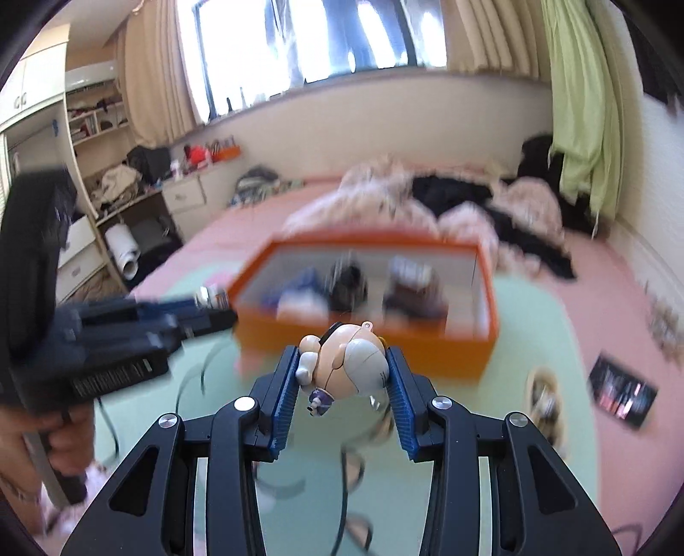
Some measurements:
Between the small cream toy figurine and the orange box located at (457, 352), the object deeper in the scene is the orange box.
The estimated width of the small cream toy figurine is four centimetres.
